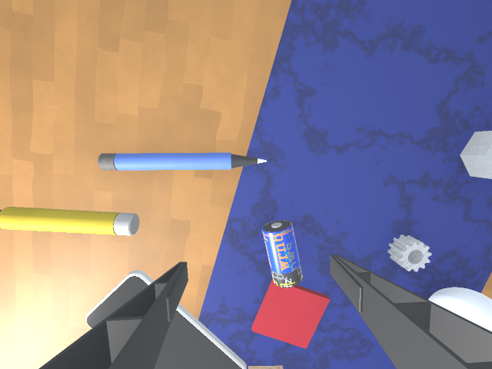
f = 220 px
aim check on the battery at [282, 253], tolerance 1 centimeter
no

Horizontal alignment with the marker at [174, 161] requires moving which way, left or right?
left

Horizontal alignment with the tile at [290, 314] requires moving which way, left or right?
right

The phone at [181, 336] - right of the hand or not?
no

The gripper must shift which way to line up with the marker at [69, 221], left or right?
left

